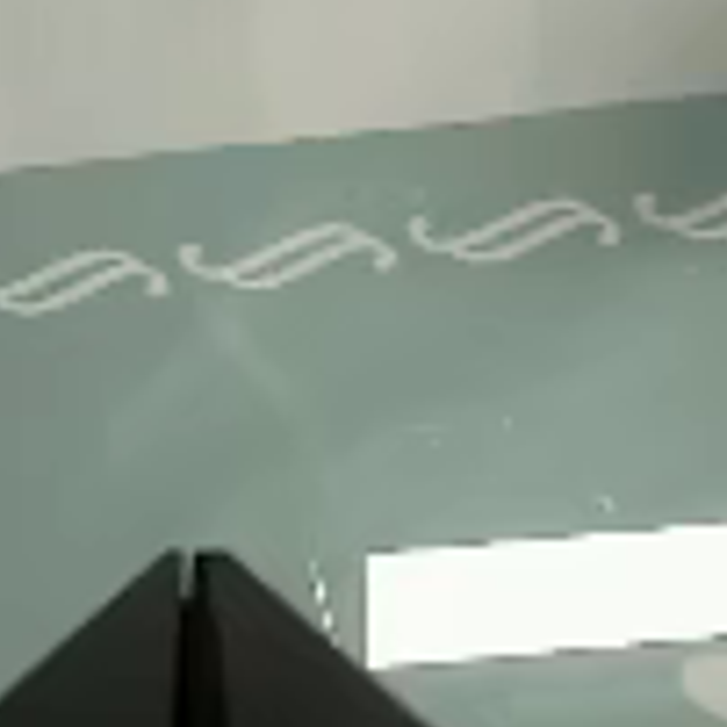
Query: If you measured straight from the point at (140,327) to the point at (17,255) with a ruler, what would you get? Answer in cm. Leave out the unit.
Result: 2.4
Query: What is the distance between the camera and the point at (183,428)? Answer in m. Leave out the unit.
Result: 0.281
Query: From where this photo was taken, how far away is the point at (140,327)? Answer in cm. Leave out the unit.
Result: 27.1
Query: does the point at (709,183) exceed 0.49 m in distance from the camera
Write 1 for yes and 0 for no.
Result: 0
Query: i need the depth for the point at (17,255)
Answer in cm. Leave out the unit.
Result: 25.9
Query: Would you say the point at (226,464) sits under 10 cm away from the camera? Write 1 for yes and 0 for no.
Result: 0
